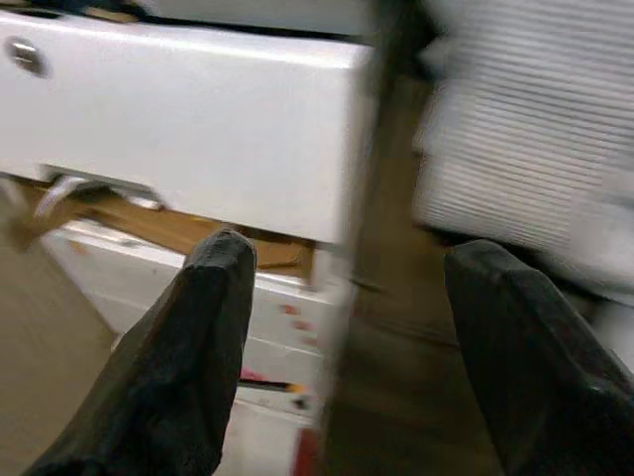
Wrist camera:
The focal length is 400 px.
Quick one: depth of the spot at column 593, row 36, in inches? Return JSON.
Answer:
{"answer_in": 3.5}
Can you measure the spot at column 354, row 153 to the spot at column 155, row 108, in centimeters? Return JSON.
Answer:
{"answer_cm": 13.3}
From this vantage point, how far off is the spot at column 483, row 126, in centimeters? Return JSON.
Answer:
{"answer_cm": 10.4}
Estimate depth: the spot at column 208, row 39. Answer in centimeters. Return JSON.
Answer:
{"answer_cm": 22.0}
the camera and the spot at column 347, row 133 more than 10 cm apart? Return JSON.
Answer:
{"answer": true}
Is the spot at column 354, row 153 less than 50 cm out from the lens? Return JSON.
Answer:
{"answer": true}
